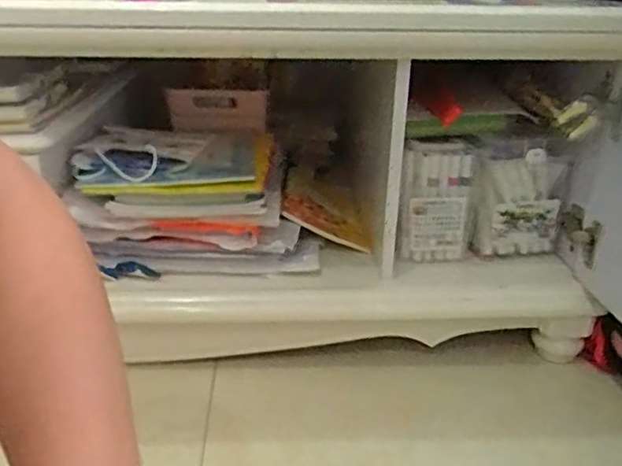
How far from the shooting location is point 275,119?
1.197m

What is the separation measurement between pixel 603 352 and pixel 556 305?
4.33 inches

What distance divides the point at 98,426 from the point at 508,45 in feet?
1.848

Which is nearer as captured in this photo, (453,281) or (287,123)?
(453,281)

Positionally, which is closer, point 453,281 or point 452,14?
point 452,14

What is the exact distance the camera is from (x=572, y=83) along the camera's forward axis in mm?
729

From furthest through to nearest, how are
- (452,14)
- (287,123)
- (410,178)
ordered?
(287,123)
(410,178)
(452,14)

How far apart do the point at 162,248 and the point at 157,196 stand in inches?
3.10

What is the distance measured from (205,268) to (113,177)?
15.7 centimetres

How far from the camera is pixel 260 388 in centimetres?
78.0

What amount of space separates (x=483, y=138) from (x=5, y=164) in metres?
0.639

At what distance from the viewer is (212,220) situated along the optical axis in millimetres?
758

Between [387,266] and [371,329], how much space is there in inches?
3.31

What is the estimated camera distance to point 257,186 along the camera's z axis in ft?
2.450

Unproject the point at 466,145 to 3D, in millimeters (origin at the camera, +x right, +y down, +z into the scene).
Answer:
(203, -115, 816)

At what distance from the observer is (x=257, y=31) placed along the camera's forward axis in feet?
2.053

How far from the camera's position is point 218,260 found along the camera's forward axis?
0.790 m

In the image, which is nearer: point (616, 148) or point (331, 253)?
point (616, 148)

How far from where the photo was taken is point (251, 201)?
2.418 ft

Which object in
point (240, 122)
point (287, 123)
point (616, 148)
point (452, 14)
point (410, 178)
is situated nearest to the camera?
point (452, 14)

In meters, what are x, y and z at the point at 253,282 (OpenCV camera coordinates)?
(-0.073, 0.063, 0.794)

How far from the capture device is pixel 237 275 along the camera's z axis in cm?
79.1

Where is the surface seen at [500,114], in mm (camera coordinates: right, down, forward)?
(252, -158, 831)
